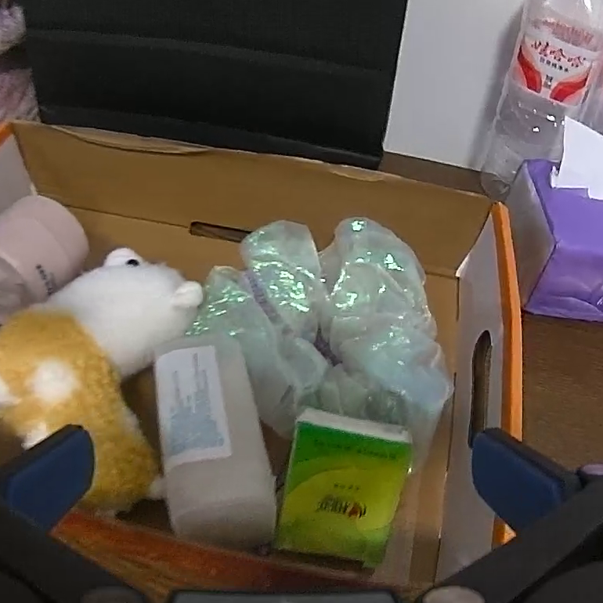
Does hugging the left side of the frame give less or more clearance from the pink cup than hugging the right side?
less
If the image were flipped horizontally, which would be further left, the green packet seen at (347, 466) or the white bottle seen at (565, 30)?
the white bottle
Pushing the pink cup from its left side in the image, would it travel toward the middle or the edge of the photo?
the middle
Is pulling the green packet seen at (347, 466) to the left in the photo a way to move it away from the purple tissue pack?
yes
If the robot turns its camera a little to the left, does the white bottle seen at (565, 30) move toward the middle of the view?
no
